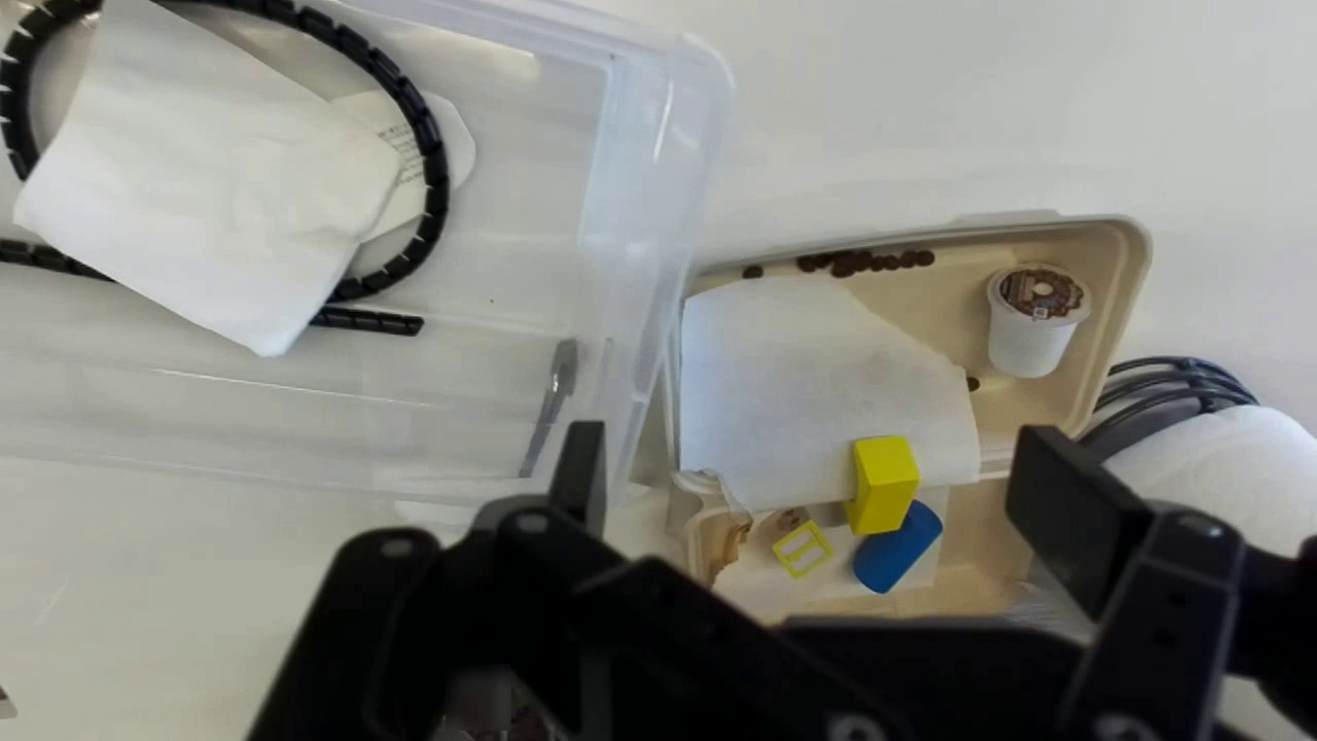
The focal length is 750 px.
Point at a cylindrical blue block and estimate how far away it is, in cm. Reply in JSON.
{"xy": [896, 554], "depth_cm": 47.6}
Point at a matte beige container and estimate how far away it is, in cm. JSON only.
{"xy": [953, 308], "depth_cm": 41.9}
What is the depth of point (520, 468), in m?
0.45
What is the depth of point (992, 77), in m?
0.36
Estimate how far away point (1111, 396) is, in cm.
45.2
